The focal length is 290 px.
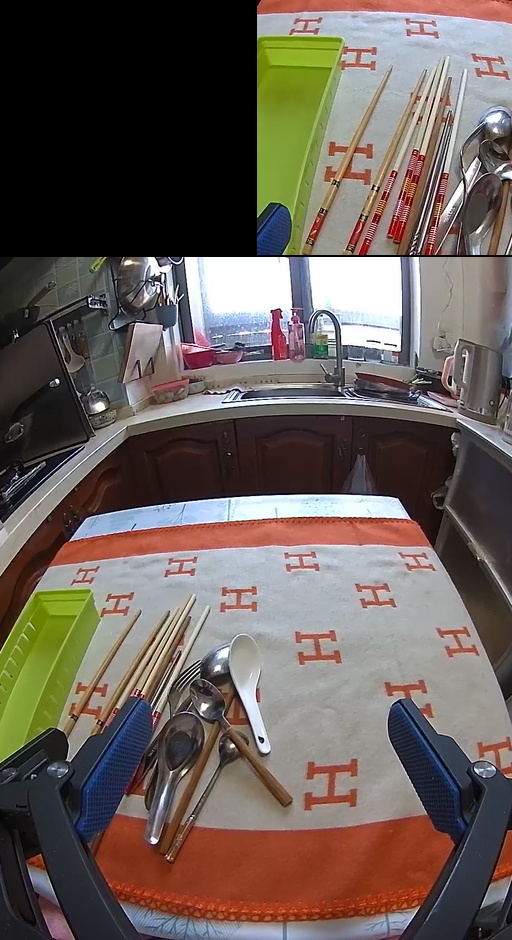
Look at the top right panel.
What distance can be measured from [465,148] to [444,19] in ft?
0.72

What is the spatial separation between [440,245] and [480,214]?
45 mm

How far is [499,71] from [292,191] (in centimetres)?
28.4

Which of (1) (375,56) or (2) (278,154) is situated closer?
(2) (278,154)

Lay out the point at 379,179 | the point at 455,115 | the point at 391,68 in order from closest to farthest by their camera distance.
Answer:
the point at 379,179
the point at 455,115
the point at 391,68

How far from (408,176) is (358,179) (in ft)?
0.15

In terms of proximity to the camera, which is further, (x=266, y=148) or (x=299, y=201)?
(x=266, y=148)

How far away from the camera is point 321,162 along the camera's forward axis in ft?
0.91

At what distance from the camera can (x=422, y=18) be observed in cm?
40.5

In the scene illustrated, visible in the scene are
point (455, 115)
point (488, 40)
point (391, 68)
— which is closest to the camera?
point (455, 115)

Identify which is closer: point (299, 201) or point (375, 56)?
point (299, 201)

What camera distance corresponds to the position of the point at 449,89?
329 millimetres

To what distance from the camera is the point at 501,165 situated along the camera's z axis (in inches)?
10.47

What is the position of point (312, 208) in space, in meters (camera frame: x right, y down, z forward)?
(-0.067, 0.074, 0.252)

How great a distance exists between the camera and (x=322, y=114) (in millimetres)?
274

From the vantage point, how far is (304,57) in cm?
33.5

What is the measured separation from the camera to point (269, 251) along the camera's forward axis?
3.60 inches

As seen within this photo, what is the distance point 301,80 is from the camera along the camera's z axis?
33.2 cm

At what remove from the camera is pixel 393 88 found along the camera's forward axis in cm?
32.9

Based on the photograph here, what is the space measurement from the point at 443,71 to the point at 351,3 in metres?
0.20

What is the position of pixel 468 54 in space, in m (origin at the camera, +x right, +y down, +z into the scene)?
(0.109, -0.097, 0.364)

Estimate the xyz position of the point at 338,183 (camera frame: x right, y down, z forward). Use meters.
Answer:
(-0.044, 0.051, 0.263)

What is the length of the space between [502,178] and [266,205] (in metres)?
0.23
